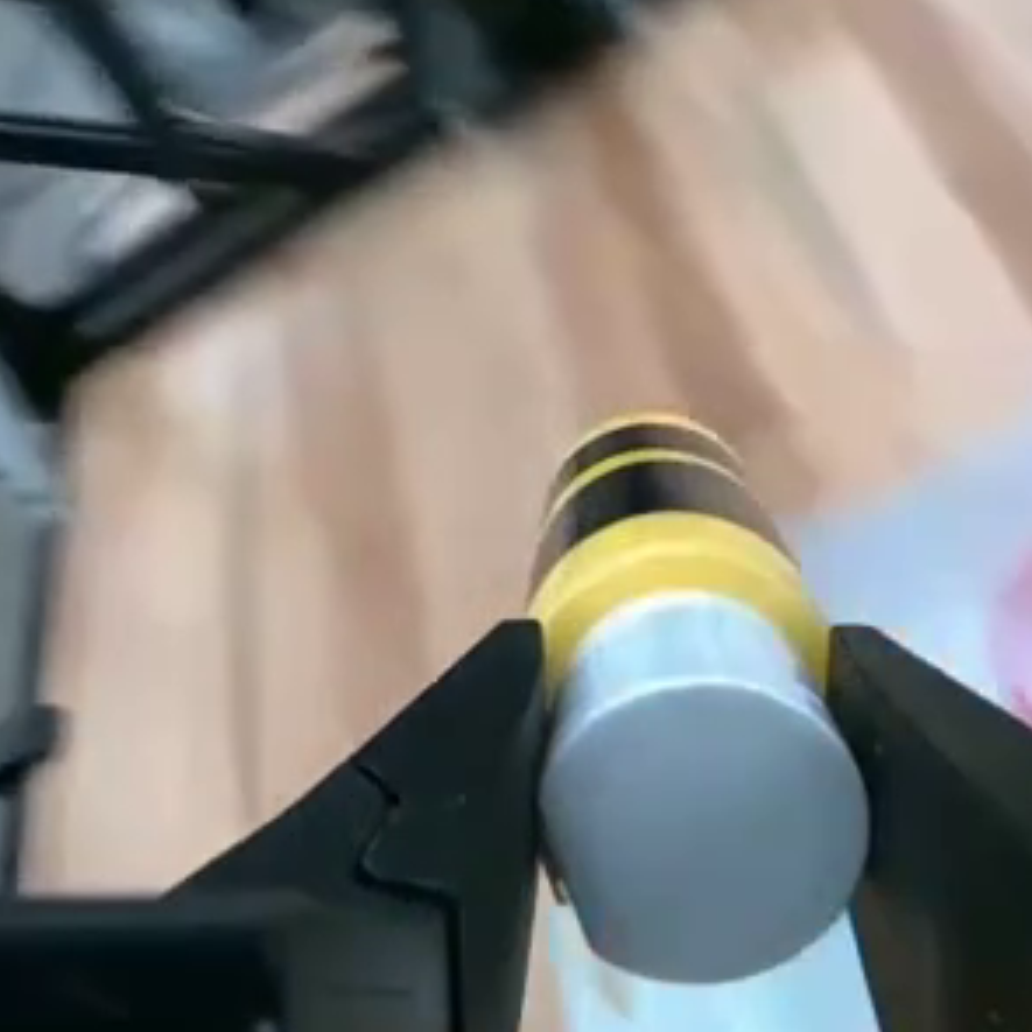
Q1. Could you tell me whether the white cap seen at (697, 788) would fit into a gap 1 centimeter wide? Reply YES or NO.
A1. NO

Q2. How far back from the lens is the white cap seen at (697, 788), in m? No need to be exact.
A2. It's about 0.09 meters away.

